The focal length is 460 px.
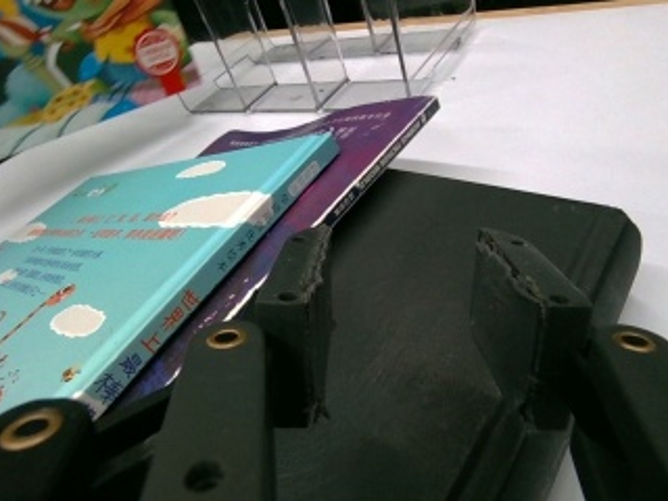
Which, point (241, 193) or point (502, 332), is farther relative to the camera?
point (241, 193)

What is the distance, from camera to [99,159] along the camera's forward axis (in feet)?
1.40

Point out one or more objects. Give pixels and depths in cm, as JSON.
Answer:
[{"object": "notebook", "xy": [401, 276], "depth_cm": 15.4}]

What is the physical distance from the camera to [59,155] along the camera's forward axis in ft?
1.52

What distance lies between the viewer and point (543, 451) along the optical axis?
0.11 metres

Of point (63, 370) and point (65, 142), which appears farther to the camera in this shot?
point (65, 142)

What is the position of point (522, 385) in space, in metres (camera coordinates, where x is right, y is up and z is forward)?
(0.033, -0.024, 0.077)

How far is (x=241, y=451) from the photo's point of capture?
50 mm

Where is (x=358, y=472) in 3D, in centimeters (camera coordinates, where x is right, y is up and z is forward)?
(0.6, -5.5, 11.2)

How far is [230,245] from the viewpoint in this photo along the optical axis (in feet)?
0.53

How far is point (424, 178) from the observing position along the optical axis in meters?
0.19

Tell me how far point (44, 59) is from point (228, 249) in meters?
0.28

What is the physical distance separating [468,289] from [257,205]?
3.25 inches

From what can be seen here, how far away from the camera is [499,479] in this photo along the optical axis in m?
0.10

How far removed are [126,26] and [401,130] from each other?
27.7cm

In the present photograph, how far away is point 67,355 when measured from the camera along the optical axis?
0.14m

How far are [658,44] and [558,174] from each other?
152mm

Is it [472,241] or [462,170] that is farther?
[462,170]
